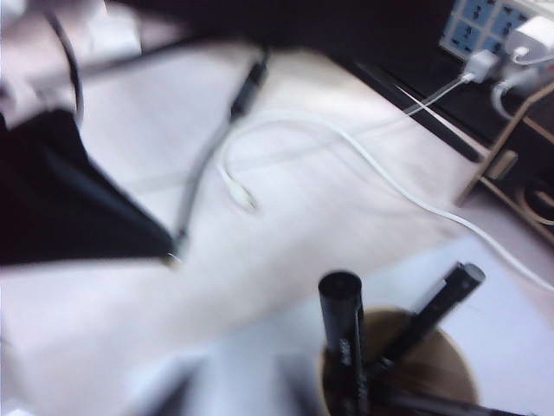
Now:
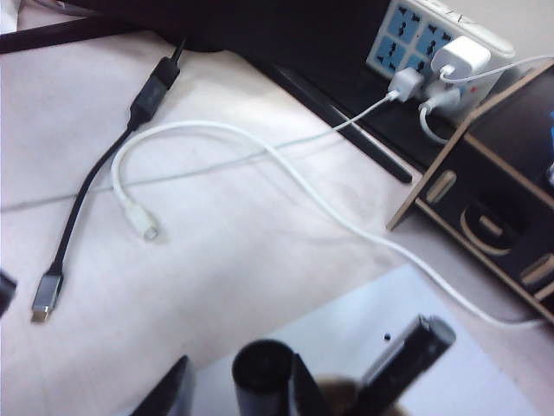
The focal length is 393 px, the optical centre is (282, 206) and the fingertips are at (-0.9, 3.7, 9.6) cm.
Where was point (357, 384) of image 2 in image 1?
[408, 311]
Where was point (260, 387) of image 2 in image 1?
[337, 296]
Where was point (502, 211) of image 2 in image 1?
out of view
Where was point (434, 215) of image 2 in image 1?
[497, 191]
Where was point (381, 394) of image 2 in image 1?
[424, 318]
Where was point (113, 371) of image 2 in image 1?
[226, 304]
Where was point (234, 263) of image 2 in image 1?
[314, 231]
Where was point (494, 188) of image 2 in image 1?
[552, 166]
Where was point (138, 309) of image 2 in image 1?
[241, 263]
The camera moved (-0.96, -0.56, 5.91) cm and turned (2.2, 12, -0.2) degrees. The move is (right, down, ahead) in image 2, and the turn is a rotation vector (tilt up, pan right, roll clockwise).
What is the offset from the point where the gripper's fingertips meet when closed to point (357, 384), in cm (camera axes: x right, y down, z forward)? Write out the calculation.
Same point in image 1: (408, 311)
Lens distortion: small
Corrected for the turn = (408, 311) rotated by (-2.2, -12, 0.2) degrees = (322, 323)
Disparity in y = 323 - 384 = -61 px
Pixels from centre = 323 - 206 = 117 px
Depth = (focal length * move down - pixels from centre * move ahead) / disparity = (393 * (-0.56) - 117 * 5.91) / (-61) = (-220.08 - 691.47) / (-61) = -911.55 / (-61) = 14.9 cm
Right of the camera = (x - centre x) * depth / focal length = (357 - 282) * 14.9 / 393 = 2.8 cm
Down from the camera = (y - centre y) * depth / focal length = (384 - 206) * 14.9 / 393 = 6.7 cm
Offset = (right, down, depth) - fingertips = (2.8, 6.7, 14.9) - (-0.9, 3.7, 9.6) = (3.7, 3.0, 5.3) cm
Between the fingers? no
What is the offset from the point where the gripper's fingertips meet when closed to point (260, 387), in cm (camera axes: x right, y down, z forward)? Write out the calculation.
Same point in image 1: (337, 296)
Lens distortion: small
Corrected for the turn = (337, 296) rotated by (-2.2, -12, 0.2) degrees = (254, 311)
Disparity in y = 311 - 387 = -76 px
Pixels from centre = 311 - 206 = 105 px
Depth = (focal length * move down - pixels from centre * move ahead) / disparity = (393 * (-0.56) - 105 * 5.91) / (-76) = (-220.08 - 620.55) / (-76) = -840.63 / (-76) = 11.1 cm
Right of the camera = (x - centre x) * depth / focal length = (260 - 282) * 11.1 / 393 = -0.6 cm
Down from the camera = (y - centre y) * depth / focal length = (387 - 206) * 11.1 / 393 = 5.1 cm
Offset = (right, down, depth) - fingertips = (-0.6, 5.1, 11.1) - (-0.9, 3.7, 9.6) = (0.3, 1.4, 1.5) cm
Between the fingers? no
